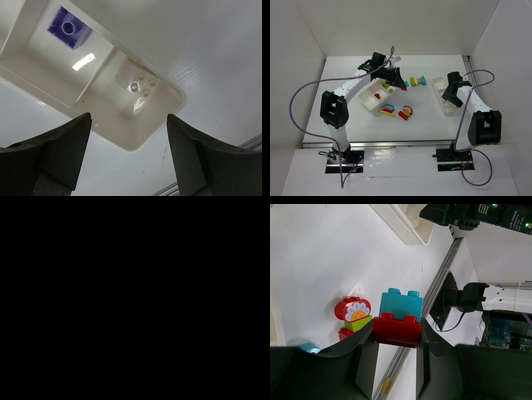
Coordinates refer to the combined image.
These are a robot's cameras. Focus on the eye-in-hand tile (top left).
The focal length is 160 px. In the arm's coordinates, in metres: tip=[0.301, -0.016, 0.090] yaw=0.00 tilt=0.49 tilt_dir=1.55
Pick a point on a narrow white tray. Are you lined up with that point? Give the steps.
Narrow white tray: at (135, 134)
Where the gripper would land: (130, 90)
Gap right in the image ≈ 0.007 m
Gap up in the image ≈ -0.048 m
Image right, in the arm's axes = (cos(yaw), sin(yaw)) = (cos(0.00), sin(0.00)) = (1.000, 0.000)
Image up, in the arm's axes = (-sin(yaw), cos(yaw)) = (0.000, 1.000)
Move = gap right * image right + gap up * image up = 0.007 * (1.000, 0.000) + (-0.048) * (0.000, 1.000) = (0.007, -0.048) m
Goal = tip + move = (0.301, -0.016) + (0.007, -0.048) = (0.308, -0.064) m
Distance to move = sqrt(0.007^2 + (-0.048)^2) = 0.049 m
Lined up (within 0.02 m)? 0.049 >= 0.02, so no
